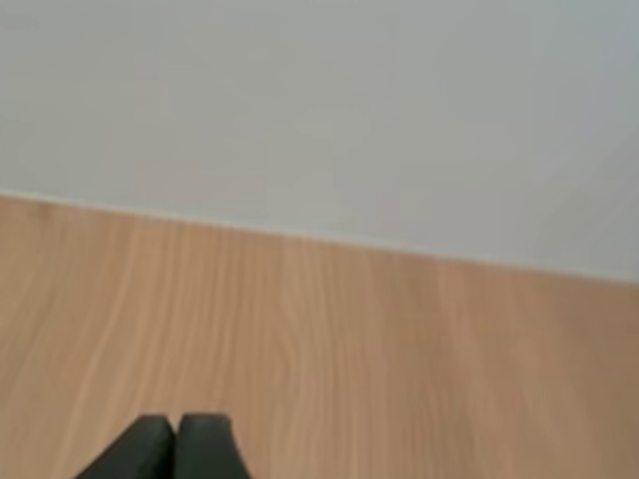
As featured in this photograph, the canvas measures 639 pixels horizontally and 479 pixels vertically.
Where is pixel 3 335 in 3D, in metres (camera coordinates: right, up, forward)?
(-0.135, -0.041, 0.335)

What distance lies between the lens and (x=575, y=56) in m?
0.391

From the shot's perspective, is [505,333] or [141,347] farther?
[505,333]

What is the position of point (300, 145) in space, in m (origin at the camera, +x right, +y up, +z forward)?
(-0.010, 0.049, 0.415)

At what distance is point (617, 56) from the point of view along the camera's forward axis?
39.1 cm

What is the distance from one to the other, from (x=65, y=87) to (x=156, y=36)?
5.5cm

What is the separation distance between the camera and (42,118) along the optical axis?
404 millimetres

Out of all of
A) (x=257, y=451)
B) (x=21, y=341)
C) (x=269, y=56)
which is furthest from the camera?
(x=269, y=56)

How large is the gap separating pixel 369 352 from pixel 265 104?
0.133 m

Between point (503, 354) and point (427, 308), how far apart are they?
4.4 centimetres

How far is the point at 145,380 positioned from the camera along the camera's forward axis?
0.328 meters

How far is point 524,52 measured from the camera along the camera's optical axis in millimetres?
389

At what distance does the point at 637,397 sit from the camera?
0.377 meters

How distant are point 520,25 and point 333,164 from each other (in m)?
0.113

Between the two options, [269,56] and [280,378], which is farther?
[269,56]

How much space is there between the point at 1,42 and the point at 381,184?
8.08 inches

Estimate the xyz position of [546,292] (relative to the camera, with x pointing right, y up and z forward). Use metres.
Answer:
(0.122, -0.028, 0.439)

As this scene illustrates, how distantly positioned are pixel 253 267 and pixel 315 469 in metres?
0.133

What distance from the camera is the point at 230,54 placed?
0.387 metres

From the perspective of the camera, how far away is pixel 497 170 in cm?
42.4

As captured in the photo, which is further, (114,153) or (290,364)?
(114,153)

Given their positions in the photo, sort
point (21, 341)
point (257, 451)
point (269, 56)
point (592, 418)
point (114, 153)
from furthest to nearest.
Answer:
1. point (114, 153)
2. point (269, 56)
3. point (592, 418)
4. point (21, 341)
5. point (257, 451)

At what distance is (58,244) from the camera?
1.307 ft
